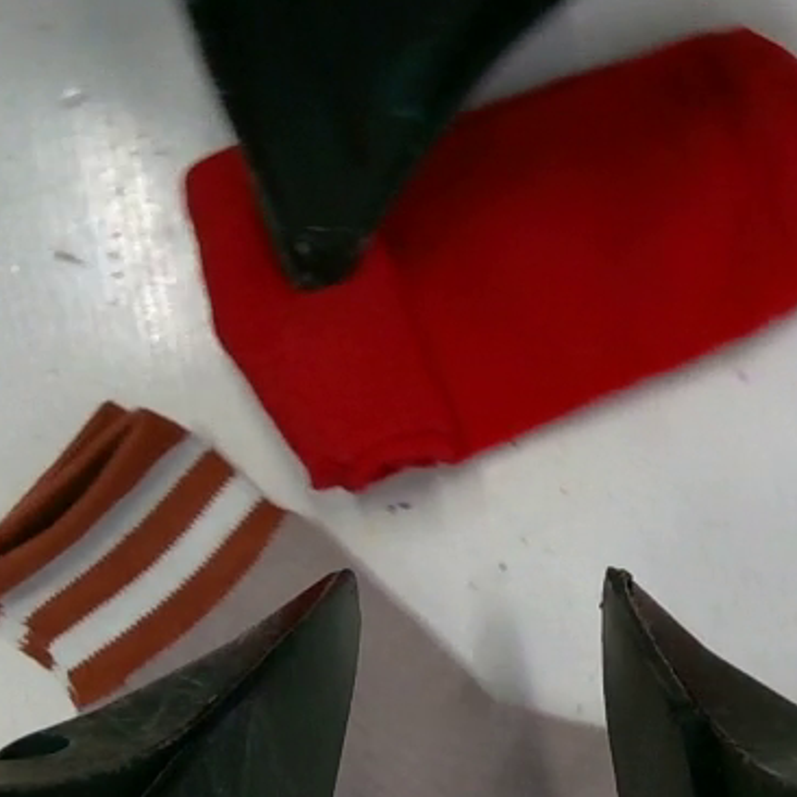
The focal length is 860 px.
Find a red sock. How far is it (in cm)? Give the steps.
Location: (608, 223)
Edges: (493, 104), (567, 411)
Size in the image = √((567 - 493)² + (411 - 104)²) = 316 px
Actual size ≈ 8.4 cm
Depth = focal length · actual size / size in the image = 860 · 8.4 / 316 = 22.9 cm
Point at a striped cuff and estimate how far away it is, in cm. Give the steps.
Location: (138, 528)
Edges: (25, 652), (212, 448)
Size in the image = √((212 - 25)² + (652 - 448)²) = 277 px
Actual size ≈ 7.3 cm
Depth = focal length · actual size / size in the image = 860 · 7.3 / 277 = 22.7 cm
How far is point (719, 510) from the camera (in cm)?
24.5
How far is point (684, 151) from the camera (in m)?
0.232
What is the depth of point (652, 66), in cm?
23.1
